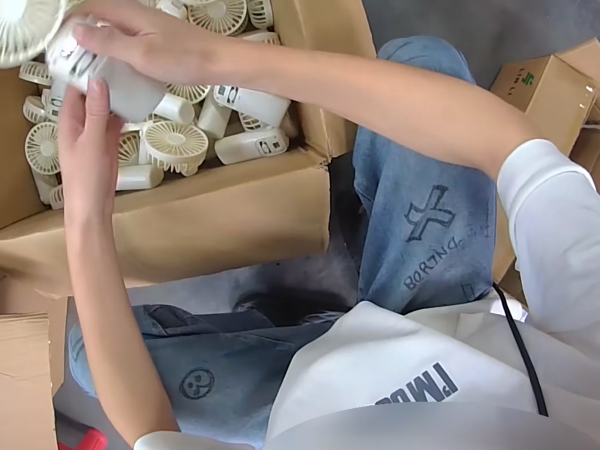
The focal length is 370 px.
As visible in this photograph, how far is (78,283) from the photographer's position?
267 mm

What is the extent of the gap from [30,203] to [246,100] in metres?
0.410

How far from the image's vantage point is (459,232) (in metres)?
0.344

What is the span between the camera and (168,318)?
42.9cm

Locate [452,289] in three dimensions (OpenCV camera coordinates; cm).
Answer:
(16.5, 7.3, 37.1)

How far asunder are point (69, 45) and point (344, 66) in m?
0.204

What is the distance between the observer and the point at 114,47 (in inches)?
7.93

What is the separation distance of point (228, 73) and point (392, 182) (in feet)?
0.628

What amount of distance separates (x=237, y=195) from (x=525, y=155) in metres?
0.290

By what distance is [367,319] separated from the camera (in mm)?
348

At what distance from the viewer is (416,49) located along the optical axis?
11.57 inches

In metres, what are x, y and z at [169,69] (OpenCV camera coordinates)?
(-0.089, -0.102, 0.219)

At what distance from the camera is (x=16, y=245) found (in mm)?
378

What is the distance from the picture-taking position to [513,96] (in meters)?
0.559

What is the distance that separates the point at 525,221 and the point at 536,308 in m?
0.070

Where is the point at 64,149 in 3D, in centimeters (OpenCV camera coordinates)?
(-18.4, -5.3, 23.8)

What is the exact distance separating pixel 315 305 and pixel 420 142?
47.4cm

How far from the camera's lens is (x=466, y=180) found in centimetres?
32.5
